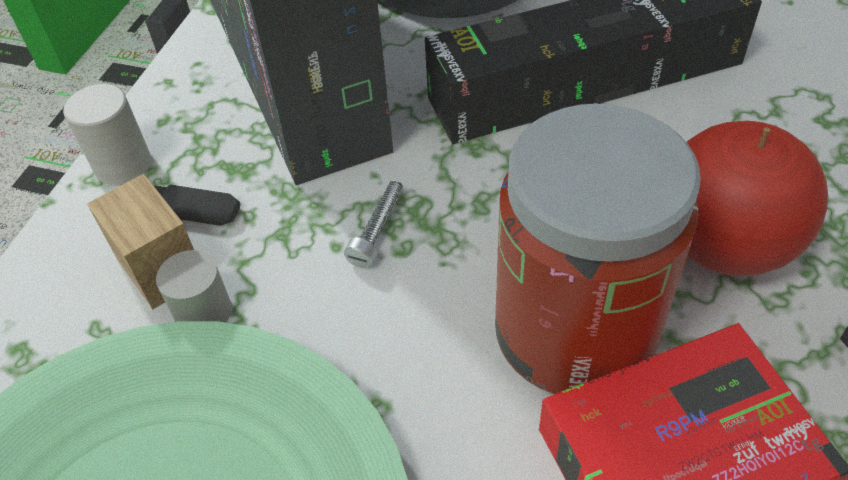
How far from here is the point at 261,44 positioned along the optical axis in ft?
1.226

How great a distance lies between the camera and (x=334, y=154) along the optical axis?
0.441 meters

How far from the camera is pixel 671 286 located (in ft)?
1.018

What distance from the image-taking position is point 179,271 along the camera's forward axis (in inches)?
14.80

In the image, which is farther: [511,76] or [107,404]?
[511,76]

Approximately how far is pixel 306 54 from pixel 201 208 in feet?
0.328

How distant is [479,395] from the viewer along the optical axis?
364mm

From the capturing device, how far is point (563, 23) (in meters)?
0.452

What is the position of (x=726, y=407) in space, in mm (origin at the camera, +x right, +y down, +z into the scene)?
(117, 65, 324)

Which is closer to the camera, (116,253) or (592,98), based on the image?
(116,253)

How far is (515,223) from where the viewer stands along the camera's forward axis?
0.302 m

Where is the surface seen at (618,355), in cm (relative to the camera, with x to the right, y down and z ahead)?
(7.6, 4.5, 32.9)

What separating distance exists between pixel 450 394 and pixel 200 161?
200 mm

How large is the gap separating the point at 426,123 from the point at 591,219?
0.686ft

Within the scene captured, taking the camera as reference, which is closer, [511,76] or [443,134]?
[511,76]

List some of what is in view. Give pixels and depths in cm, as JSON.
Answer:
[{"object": "cylinder", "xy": [108, 133], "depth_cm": 42.6}, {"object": "jar", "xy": [591, 242], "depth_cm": 27.8}]

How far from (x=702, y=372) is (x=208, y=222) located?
0.814 ft

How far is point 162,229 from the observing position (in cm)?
37.7
